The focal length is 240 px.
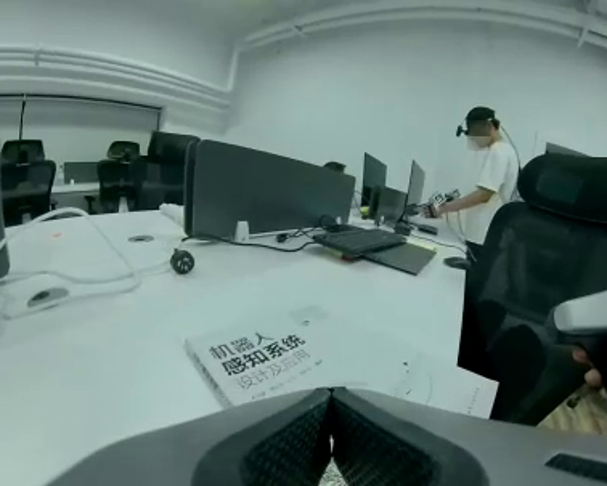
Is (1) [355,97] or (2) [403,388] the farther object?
(1) [355,97]

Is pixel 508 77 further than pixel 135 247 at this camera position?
Yes

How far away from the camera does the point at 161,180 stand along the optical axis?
1257mm

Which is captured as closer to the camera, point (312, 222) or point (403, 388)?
point (403, 388)

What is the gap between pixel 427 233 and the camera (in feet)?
5.235

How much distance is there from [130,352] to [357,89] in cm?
292.3

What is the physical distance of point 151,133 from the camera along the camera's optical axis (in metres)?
1.165

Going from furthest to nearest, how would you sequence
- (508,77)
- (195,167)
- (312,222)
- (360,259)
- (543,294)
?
(508,77)
(312,222)
(360,259)
(195,167)
(543,294)

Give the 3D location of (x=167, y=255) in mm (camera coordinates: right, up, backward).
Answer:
(-299, -24, -505)

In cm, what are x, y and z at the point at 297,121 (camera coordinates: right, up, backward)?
(-8.6, 149.5, -284.8)

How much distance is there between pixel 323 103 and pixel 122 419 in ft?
10.084

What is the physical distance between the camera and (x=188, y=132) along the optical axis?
3296mm

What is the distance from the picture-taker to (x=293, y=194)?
0.806 metres

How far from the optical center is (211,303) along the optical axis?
337 mm

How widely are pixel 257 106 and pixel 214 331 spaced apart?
3573 mm

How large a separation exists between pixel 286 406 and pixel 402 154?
8.287 ft

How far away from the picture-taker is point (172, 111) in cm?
302.5

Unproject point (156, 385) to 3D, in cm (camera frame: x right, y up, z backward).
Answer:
(-13.5, -12.4, -18.1)

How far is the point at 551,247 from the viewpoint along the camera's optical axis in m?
0.371

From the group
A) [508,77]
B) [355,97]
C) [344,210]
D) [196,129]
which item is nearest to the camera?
[344,210]

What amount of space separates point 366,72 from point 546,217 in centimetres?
260.6

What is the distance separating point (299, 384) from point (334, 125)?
2812 millimetres

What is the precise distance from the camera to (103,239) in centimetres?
54.7
